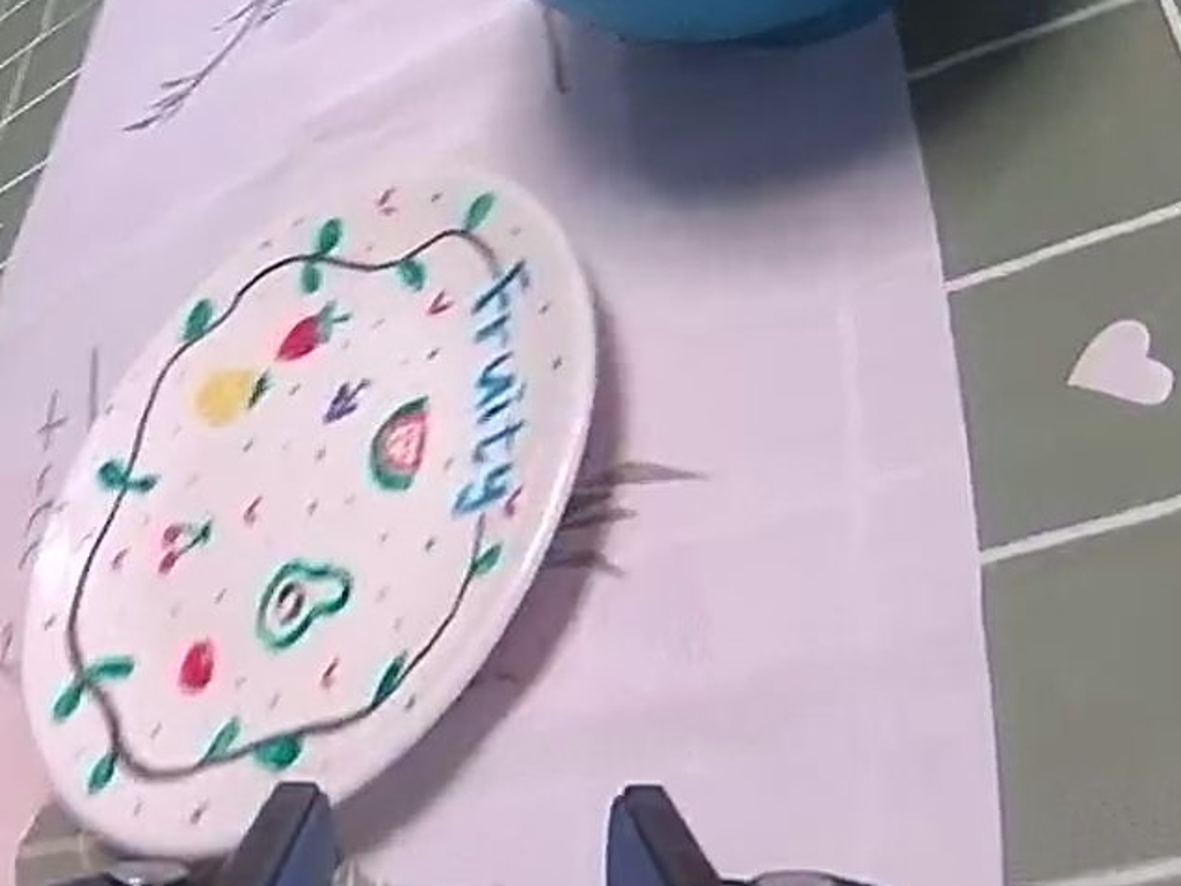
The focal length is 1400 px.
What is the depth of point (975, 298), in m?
0.196
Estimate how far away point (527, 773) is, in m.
0.208
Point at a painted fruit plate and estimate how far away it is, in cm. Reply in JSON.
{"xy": [309, 512], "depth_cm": 26.3}
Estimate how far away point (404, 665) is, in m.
0.225
